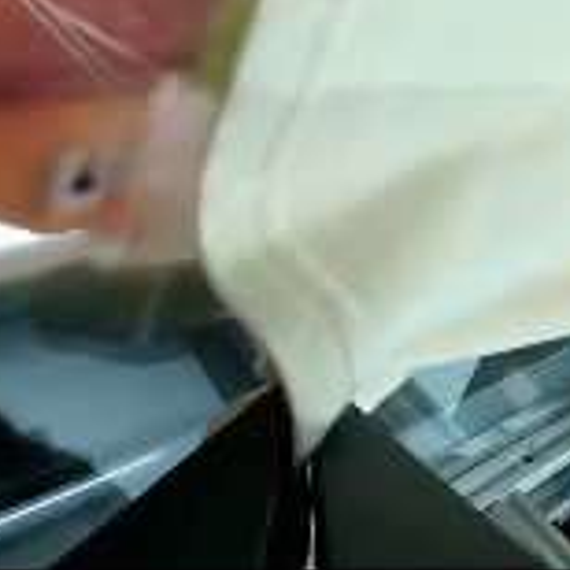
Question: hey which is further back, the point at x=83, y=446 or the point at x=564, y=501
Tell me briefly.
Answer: The point at x=564, y=501 is farther.

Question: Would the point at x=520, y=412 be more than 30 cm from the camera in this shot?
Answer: Yes

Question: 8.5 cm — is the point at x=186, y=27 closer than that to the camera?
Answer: No

